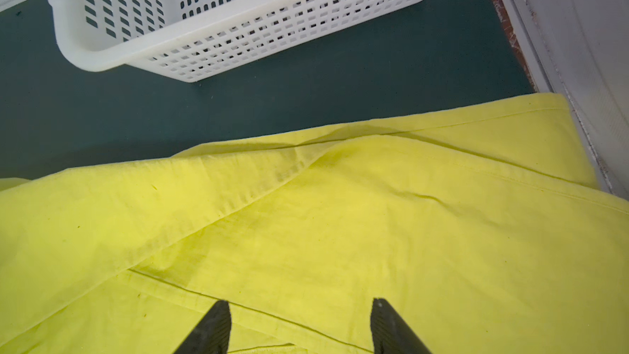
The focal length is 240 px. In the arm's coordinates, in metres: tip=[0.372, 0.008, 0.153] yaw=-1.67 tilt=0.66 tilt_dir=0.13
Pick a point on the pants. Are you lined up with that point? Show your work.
Pants: pixel (316, 229)
Going straight down, the gripper lands at: (319, 264)
Offset right in the image: about -0.002 m
Offset up in the image: about 0.031 m
Image right, in the arm's axes = (cos(yaw), sin(yaw)) = (cos(-1.67), sin(-1.67)) = (-0.099, -0.995)
Image up, in the arm's axes = (-sin(yaw), cos(yaw)) = (0.995, -0.099)
Move = offset right * image right + offset up * image up = -0.002 * (-0.099, -0.995) + 0.031 * (0.995, -0.099) = (0.031, -0.001) m
Goal = tip + move = (0.372, 0.008) + (0.031, -0.001) = (0.403, 0.007) m
Distance to move = sqrt(0.031^2 + (-0.001)^2) = 0.031 m
Lined up (within 0.02 m)? 0.031 >= 0.02, so no
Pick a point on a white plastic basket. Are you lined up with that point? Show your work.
White plastic basket: pixel (243, 45)
Going straight down, the gripper lands at: (319, 264)
Offset right in the image: about -0.066 m
Offset up in the image: about 0.190 m
Image right, in the arm's axes = (cos(yaw), sin(yaw)) = (cos(-1.67), sin(-1.67)) = (-0.099, -0.995)
Image up, in the arm's axes = (-sin(yaw), cos(yaw)) = (0.995, -0.099)
Move = offset right * image right + offset up * image up = -0.066 * (-0.099, -0.995) + 0.190 * (0.995, -0.099) = (0.196, 0.047) m
Goal = tip + move = (0.372, 0.008) + (0.196, 0.047) = (0.568, 0.055) m
Distance to move = sqrt(0.196^2 + 0.047^2) = 0.202 m
Lined up (within 0.02 m)? 0.202 >= 0.02, so no
